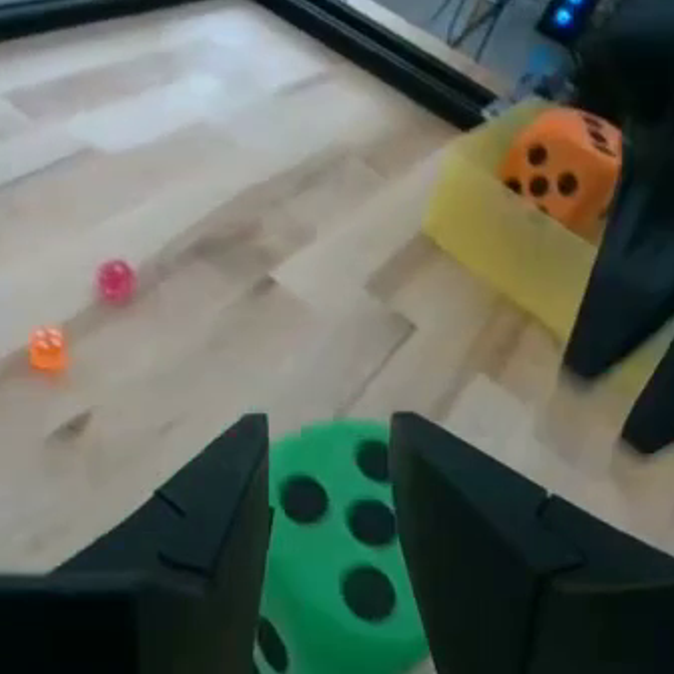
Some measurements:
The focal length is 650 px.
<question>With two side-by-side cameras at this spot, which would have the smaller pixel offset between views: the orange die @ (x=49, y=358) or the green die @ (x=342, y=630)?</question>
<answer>the orange die</answer>
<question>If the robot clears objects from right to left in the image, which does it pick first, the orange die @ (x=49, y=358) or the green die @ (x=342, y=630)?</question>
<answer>the green die</answer>
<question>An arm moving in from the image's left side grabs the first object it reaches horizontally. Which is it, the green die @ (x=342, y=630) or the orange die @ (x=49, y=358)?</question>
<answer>the orange die</answer>
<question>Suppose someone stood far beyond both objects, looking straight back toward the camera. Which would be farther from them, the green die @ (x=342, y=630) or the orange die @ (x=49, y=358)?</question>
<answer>the green die</answer>
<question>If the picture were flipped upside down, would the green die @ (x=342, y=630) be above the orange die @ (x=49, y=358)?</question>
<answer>yes</answer>
